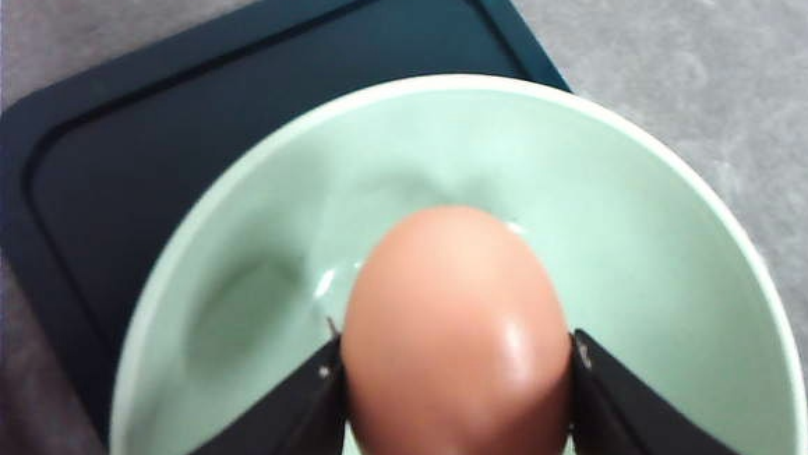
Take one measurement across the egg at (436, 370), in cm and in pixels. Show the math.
Actual size ≈ 3.8 cm
Endpoints: (345, 370), (570, 370)
Size in pixels = 570 - 345 = 225 px
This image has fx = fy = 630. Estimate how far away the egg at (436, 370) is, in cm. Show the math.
Distance from the camera = focal length × actual size / size in pixels = 630 × 3.8 / 225 = 10.6 cm
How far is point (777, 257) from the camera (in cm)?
22.1
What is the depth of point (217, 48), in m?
0.191
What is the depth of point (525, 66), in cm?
21.4
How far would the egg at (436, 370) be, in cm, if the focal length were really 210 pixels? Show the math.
Distance from the camera = focal length × actual size / size in pixels = 210 × 3.8 / 225 = 3.5 cm
